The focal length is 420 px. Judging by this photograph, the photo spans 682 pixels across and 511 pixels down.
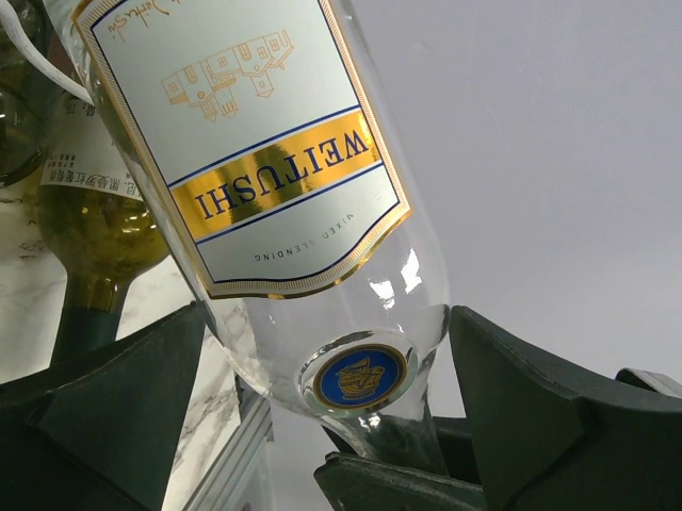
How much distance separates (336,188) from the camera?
0.103 metres

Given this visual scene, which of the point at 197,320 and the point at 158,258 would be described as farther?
the point at 158,258

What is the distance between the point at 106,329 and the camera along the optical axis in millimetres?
226

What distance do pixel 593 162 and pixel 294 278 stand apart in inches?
14.40

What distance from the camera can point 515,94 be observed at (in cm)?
36.6

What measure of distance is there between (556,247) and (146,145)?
1.305ft

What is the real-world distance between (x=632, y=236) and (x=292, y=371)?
0.390m

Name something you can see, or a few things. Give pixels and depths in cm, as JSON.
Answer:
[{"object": "wine bottle", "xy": [278, 160], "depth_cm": 9.7}]

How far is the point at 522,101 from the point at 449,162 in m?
0.081

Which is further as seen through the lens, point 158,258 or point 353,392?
point 158,258

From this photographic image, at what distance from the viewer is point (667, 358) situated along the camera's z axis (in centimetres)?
41.8

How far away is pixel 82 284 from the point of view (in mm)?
220

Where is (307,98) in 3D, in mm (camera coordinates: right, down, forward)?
(-9, -38, 96)

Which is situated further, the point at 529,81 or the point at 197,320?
the point at 529,81

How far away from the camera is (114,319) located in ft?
0.759

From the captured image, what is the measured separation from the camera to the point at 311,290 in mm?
107

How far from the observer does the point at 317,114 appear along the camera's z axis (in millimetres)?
98

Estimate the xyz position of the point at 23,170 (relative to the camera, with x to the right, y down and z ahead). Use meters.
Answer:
(-0.132, -0.037, 0.170)
